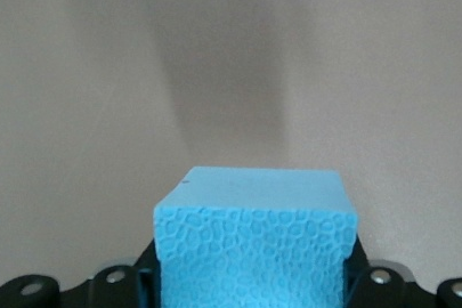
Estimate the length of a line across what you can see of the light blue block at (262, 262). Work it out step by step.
True size ≈ 5.0 cm
Endpoints: (161, 262), (342, 262)
Size in pixels = 342 - 161 = 181 px
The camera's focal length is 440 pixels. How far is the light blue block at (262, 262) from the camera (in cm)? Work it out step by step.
Depth = focal length × true size / size in pixels = 440 × 5.0 / 181 = 12.2 cm
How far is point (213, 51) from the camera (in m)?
0.275
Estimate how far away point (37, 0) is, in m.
0.272
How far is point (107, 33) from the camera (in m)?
0.274
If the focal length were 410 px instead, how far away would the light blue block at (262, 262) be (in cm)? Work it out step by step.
Depth = focal length × true size / size in pixels = 410 × 5.0 / 181 = 11.3 cm
